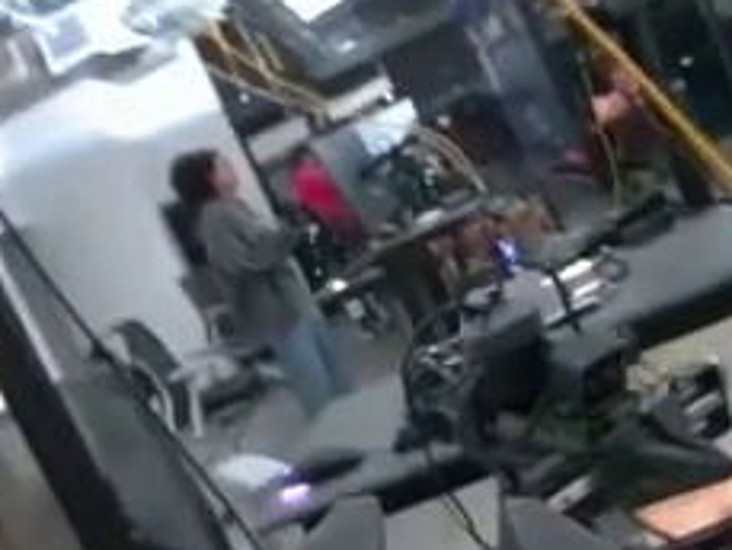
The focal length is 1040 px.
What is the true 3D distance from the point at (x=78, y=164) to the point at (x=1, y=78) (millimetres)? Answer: Just about 557 mm.
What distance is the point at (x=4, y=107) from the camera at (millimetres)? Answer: Close to 5132 mm.
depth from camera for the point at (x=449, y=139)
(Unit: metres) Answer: 4.792 m.
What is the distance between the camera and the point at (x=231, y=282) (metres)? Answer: Around 4.926 m.
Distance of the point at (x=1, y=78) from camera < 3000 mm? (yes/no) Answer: No.
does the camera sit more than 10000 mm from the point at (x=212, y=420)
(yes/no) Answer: No.
